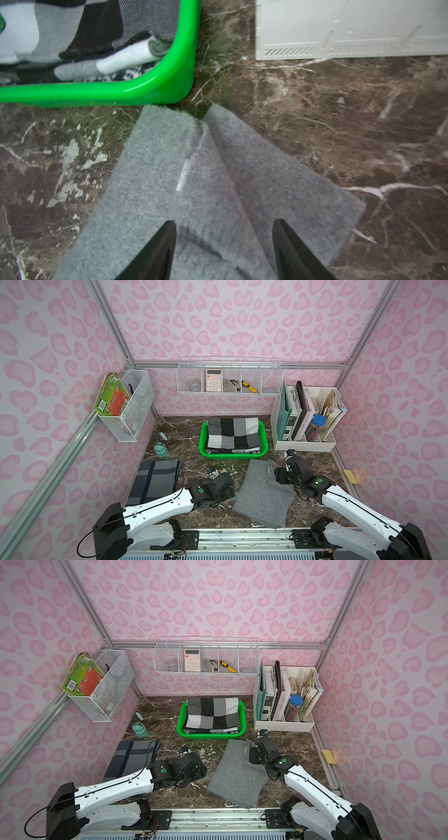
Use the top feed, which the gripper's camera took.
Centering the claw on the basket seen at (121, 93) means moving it 9.3 cm to the left and 6.0 cm up.
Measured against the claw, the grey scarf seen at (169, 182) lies left.
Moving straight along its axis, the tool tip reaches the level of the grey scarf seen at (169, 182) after 7.5 cm.
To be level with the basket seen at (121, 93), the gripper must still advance 8.1 cm.
